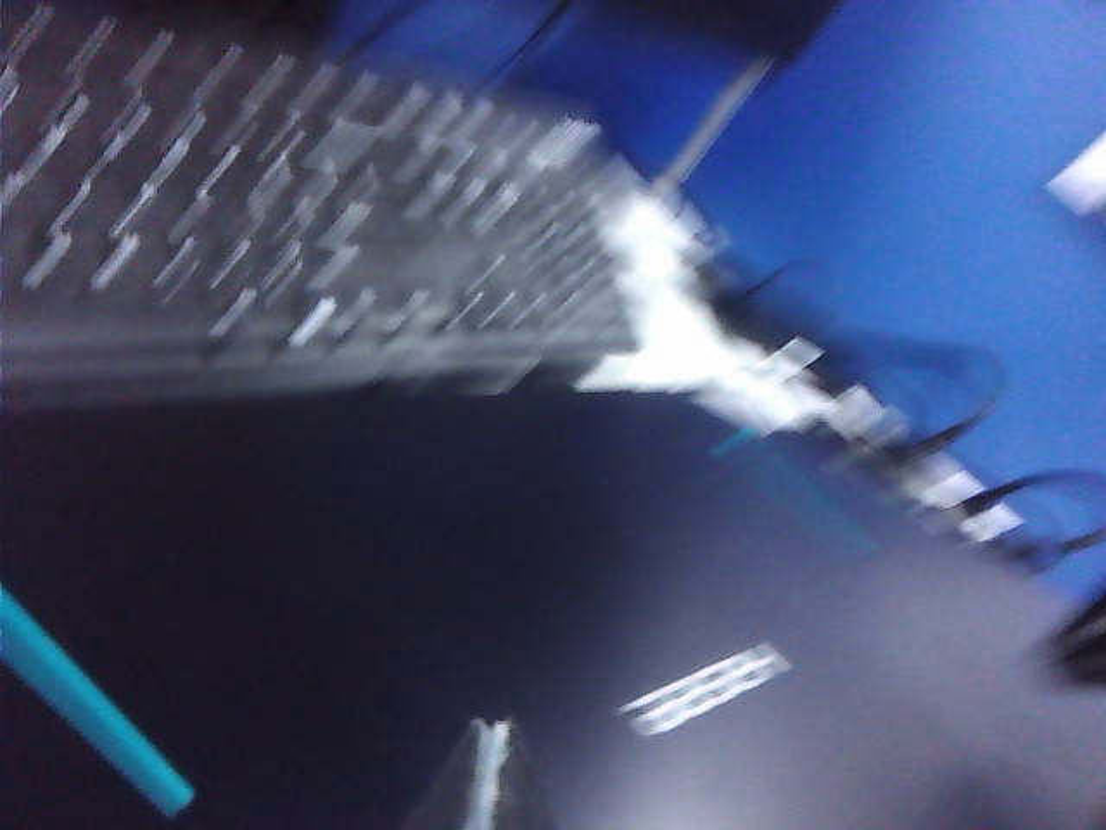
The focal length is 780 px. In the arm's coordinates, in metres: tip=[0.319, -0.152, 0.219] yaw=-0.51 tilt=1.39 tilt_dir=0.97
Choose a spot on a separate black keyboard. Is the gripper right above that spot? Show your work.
Separate black keyboard: pixel (296, 227)
Spot straight below the gripper: below the image
Error right in the image ≈ -0.065 m
Error up in the image ≈ 0.231 m
Image right, in the arm's axes = (cos(yaw), sin(yaw)) = (cos(-0.51), sin(-0.51)) = (0.873, -0.488)
Image up, in the arm's axes = (-sin(yaw), cos(yaw)) = (0.488, 0.873)
Move = error right × image right + error up × image up = -0.065 × (0.873, -0.488) + 0.231 × (0.488, 0.873) = (0.056, 0.233) m
Goal = tip + move = (0.319, -0.152) + (0.056, 0.233) = (0.375, 0.081) m
Length of the move = √(0.056² + 0.233²) = 0.240 m
Lined up (within 0.02 m)? 0.240 ≥ 0.02, so no
